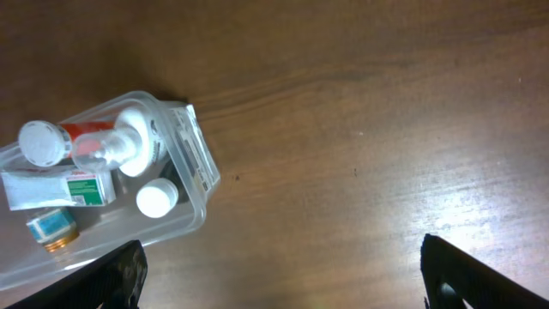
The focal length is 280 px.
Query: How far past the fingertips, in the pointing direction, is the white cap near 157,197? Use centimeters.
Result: About 12.4 centimeters along the axis.
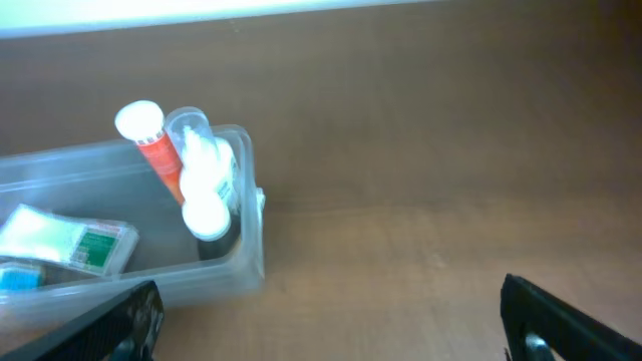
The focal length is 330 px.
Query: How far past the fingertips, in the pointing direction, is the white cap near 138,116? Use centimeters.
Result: About 17.7 centimeters along the axis.
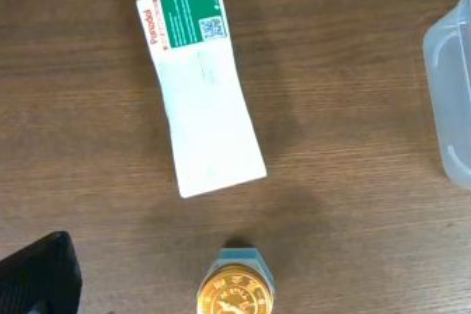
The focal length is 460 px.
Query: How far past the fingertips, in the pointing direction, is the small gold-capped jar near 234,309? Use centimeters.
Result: About 8.9 centimeters along the axis.
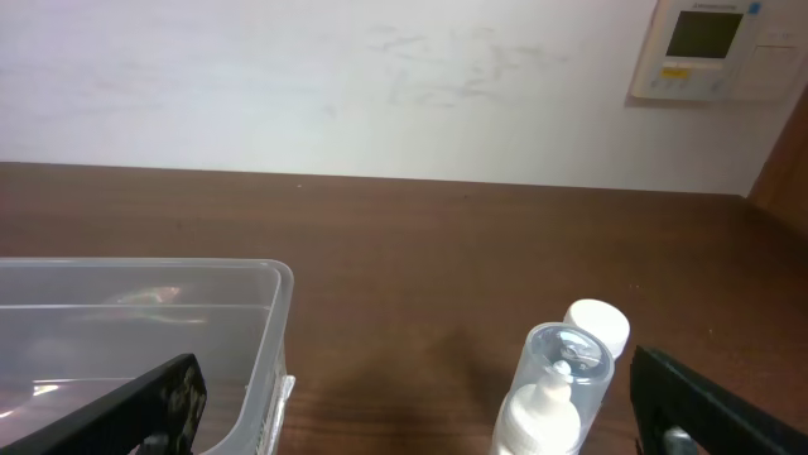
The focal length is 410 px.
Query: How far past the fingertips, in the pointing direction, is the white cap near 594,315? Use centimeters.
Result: About 9.9 centimeters along the axis.
